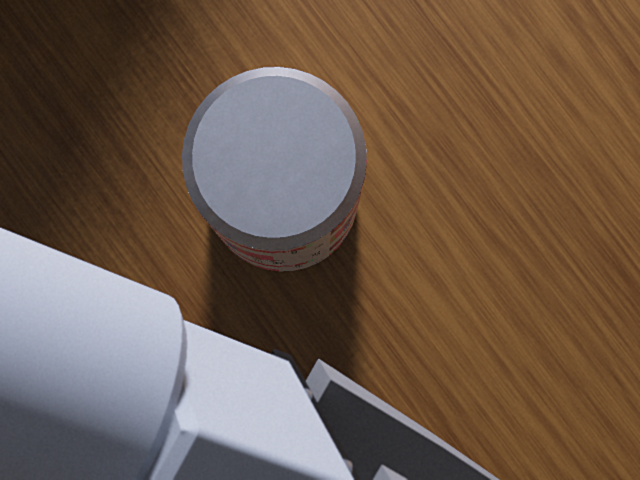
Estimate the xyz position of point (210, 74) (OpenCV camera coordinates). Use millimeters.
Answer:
(-49, -74, 596)

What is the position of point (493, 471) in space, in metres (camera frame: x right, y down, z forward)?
(0.076, 0.101, 0.580)

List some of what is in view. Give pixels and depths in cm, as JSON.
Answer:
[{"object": "can", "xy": [276, 167], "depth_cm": 46.9}]

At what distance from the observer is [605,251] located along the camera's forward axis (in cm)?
58.9

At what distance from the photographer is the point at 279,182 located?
469mm

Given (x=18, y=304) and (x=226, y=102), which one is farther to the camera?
(x=226, y=102)

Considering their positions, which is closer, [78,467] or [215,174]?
[78,467]

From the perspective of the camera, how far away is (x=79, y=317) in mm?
263

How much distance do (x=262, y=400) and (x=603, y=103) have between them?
0.345 meters

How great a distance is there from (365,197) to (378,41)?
0.233 ft

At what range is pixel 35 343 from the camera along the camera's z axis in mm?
256

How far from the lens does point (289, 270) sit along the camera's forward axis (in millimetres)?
580

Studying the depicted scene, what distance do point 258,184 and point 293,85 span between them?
3.8 cm

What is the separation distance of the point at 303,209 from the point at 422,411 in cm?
15.2

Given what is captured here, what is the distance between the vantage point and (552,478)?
58.0 centimetres

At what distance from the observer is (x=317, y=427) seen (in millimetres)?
297

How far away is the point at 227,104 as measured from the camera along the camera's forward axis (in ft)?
1.546

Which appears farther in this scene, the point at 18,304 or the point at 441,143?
the point at 441,143
